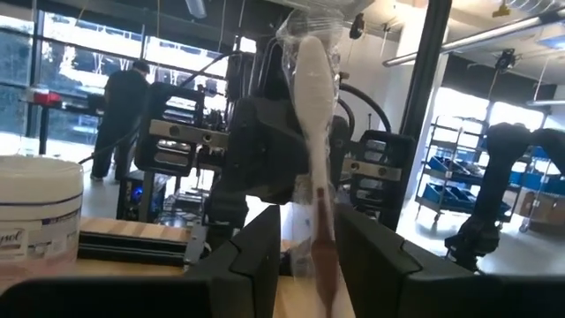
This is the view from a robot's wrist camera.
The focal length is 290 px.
Input: What's the distance from my viewpoint to the bagged pink-white toothbrush at [314, 97]? Tell me briefly.
Output: 0.11 metres, roughly.
Input: How far away from the viewer does the surface at [477, 124] sit? Tell me briefly.
Output: Roughly 4.78 metres.
Input: What is the depth value of the surface at [524, 191]? Tell me briefly.
Output: Looks like 4.49 metres.
Input: depth of the surface at [155, 193]
Answer in a sentence.
Output: The depth is 2.06 metres.
Input: Now find how far the bagged pink-white toothbrush at [314, 97] is from the surface at [524, 191]. Tell me briefly.
Output: Just about 5.83 metres.
Input: Let me know the depth of the surface at [370, 69]. Tell me briefly.
Output: Around 4.50 metres.
Input: Checking: how far is the surface at [434, 205] from my camera right now? Answer in a sentence.
Output: The camera is 4.42 metres from the surface at [434, 205].
